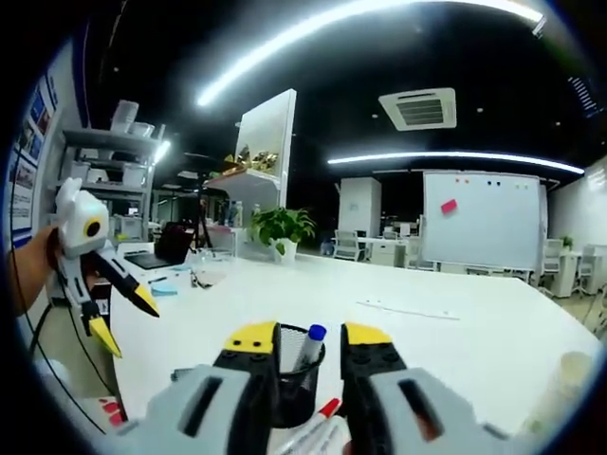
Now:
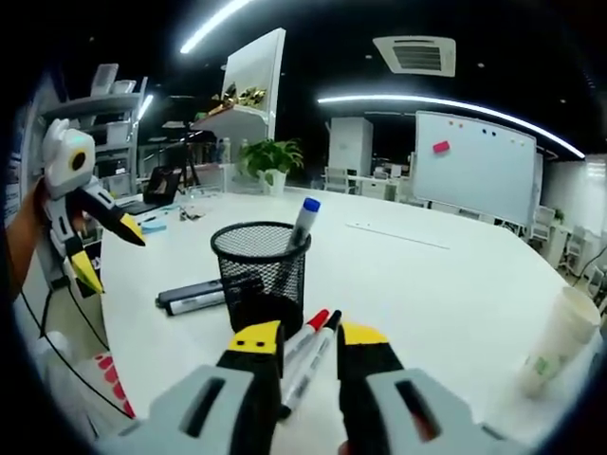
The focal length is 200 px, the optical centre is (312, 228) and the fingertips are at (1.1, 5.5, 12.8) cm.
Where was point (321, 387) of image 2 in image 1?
out of view
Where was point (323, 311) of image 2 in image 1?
[334, 400]
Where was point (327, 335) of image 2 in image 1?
[337, 422]
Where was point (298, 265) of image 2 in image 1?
[311, 373]
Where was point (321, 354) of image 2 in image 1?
[331, 438]
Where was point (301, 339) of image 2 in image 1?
[313, 426]
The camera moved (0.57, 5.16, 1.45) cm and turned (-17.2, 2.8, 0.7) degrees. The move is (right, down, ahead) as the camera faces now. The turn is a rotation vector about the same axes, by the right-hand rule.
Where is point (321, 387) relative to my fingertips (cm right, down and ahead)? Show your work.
Same point in image 1: out of view, so can't triangulate
Depth ≈ 12.2 cm
Right of the camera ≈ 0.8 cm
Down from the camera ≈ 12.8 cm
Offset = (right, down, depth) - fingertips = (0.8, 12.8, 12.2) - (1.1, 5.5, 12.8) = (-0.3, 7.3, -0.6) cm
If I closed now, would that point be between the fingertips? no
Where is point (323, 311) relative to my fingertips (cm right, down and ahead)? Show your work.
Same point in image 1: (334, 400)
Lens distortion: too large to triangulate
Depth ≈ 20.2 cm
Right of the camera ≈ 1.2 cm
Down from the camera ≈ 9.0 cm
Offset = (right, down, depth) - fingertips = (1.2, 9.0, 20.2) - (1.1, 5.5, 12.8) = (0.1, 3.5, 7.4) cm
If I closed now, would that point be between the fingertips? no
